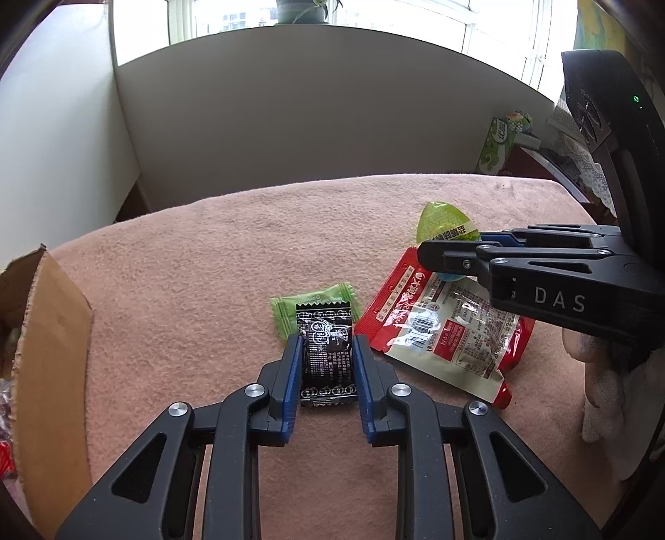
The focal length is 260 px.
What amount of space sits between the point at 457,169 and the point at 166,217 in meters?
0.929

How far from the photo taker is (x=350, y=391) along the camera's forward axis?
0.110m

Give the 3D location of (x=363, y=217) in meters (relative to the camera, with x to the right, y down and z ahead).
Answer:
(0.028, -0.046, 0.196)

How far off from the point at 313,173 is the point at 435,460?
2.391ft

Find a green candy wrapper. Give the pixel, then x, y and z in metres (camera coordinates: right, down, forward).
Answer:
(285, 315), at (-0.022, 0.021, 0.134)

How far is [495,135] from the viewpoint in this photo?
652mm

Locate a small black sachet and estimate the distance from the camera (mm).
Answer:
(328, 353), 117 mm

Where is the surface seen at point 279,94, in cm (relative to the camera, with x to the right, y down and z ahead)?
(-11.3, -43.1, 48.6)

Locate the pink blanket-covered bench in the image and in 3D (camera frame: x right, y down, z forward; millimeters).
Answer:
[208, 258], at (-82, -12, 162)

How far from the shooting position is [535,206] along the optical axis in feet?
0.795

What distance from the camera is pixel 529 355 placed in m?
0.125

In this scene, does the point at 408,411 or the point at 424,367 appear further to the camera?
the point at 424,367

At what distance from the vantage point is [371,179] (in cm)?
23.2

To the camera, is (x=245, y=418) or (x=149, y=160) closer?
(x=245, y=418)

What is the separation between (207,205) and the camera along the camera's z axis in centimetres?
19.9

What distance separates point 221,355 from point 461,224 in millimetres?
152

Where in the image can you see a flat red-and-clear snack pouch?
(445, 328)

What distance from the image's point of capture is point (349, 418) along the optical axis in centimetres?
10.8

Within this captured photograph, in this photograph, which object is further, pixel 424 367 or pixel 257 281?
pixel 257 281

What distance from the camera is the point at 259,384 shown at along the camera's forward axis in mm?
81

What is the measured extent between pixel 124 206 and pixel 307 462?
2.460ft
